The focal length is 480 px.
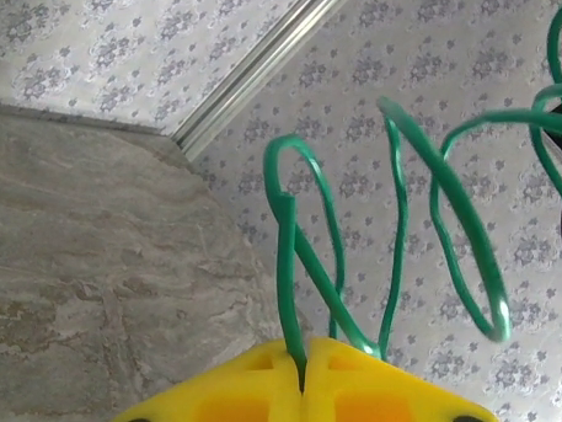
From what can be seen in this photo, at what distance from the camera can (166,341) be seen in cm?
45.9

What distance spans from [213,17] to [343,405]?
63.1 centimetres

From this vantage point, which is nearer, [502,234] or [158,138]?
[502,234]

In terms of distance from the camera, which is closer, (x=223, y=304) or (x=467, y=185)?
(x=223, y=304)

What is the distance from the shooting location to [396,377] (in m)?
0.076

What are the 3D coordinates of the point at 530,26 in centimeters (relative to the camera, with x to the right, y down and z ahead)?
(33.7, -24.9, 62.8)

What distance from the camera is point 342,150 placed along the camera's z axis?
0.746m

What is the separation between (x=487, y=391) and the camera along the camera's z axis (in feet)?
2.243

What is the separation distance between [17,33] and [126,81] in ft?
0.570

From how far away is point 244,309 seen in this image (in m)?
0.593

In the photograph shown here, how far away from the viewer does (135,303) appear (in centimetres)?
46.0

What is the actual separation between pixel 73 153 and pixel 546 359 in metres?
0.661

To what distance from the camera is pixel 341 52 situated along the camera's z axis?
73.6 centimetres

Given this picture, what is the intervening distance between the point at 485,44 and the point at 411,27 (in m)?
0.108

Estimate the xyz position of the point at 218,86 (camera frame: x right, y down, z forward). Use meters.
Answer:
(-0.102, -0.203, 0.782)

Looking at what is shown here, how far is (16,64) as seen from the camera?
0.486m

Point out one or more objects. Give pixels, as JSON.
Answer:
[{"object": "green cable", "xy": [285, 262]}]
